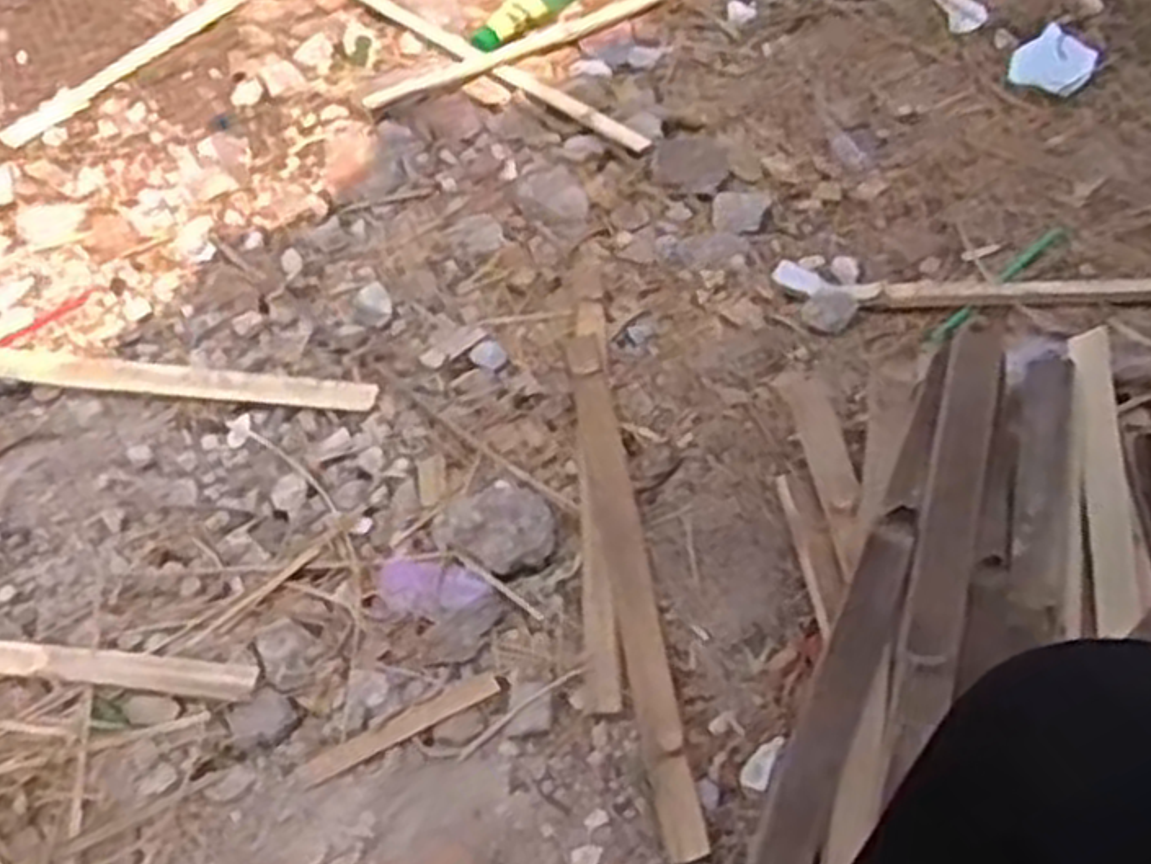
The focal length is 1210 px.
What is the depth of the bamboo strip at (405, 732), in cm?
93.5
